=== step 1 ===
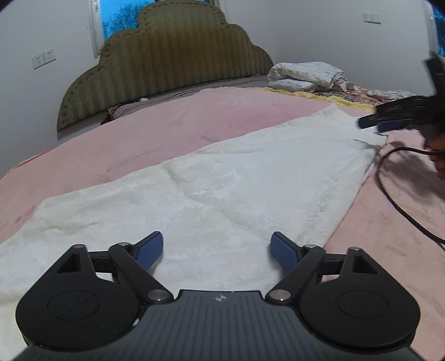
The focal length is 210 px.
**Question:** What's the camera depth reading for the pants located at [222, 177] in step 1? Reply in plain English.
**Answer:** From the look of it, the pants located at [222, 177] in step 1 is 229 millimetres from the camera.

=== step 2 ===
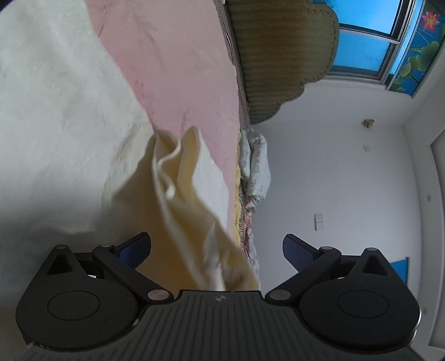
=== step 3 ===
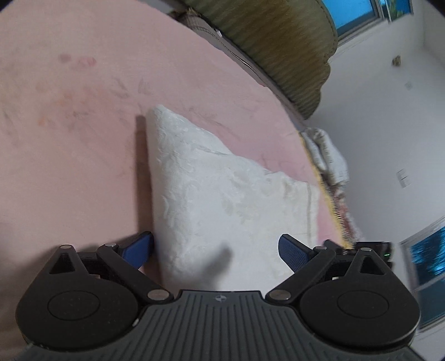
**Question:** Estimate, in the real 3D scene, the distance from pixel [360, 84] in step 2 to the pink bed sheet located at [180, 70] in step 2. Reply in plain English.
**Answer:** Taking depth into account, pixel [360, 84] in step 2 and the pink bed sheet located at [180, 70] in step 2 are 1954 millimetres apart.

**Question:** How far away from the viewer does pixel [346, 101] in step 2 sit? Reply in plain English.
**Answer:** Seen from the camera, pixel [346, 101] in step 2 lies at a depth of 1637 millimetres.

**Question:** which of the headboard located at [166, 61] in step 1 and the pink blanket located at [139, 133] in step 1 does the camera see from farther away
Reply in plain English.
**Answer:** Between the pink blanket located at [139, 133] in step 1 and the headboard located at [166, 61] in step 1, the one that lies farther from the camera is the headboard.

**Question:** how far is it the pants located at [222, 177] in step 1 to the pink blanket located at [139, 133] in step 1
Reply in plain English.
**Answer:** The distance from the pants located at [222, 177] in step 1 to the pink blanket located at [139, 133] in step 1 is 275 millimetres.

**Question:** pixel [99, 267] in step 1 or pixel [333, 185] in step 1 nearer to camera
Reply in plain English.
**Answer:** Depth-wise, of pixel [99, 267] in step 1 and pixel [333, 185] in step 1, the nearer is pixel [99, 267] in step 1.

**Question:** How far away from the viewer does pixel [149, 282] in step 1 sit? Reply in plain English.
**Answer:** The z-distance from the camera to pixel [149, 282] in step 1 is 68 millimetres.

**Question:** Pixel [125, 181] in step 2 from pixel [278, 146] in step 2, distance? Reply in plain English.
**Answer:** The vector from pixel [125, 181] in step 2 to pixel [278, 146] in step 2 has a length of 1973 millimetres.

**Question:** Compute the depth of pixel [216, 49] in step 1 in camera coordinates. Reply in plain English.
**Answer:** Pixel [216, 49] in step 1 is at a depth of 1396 millimetres.

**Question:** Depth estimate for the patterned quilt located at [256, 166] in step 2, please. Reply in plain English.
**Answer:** The z-distance from the camera to the patterned quilt located at [256, 166] in step 2 is 960 millimetres.

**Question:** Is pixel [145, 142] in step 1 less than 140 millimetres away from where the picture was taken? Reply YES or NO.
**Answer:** NO

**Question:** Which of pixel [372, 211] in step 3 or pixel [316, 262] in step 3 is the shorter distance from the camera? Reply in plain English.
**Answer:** Checking pixel [372, 211] in step 3 against pixel [316, 262] in step 3, the one with less depth is pixel [316, 262] in step 3.

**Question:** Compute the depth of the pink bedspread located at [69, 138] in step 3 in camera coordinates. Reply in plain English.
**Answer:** In camera coordinates, the pink bedspread located at [69, 138] in step 3 has a depth of 116 millimetres.

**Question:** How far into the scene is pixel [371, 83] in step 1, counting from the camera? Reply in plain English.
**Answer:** Relative to the camera, pixel [371, 83] in step 1 sits at a depth of 1134 millimetres.

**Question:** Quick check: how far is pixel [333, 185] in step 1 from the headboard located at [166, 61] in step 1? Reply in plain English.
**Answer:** The distance separating pixel [333, 185] in step 1 and the headboard located at [166, 61] in step 1 is roughly 1469 millimetres.

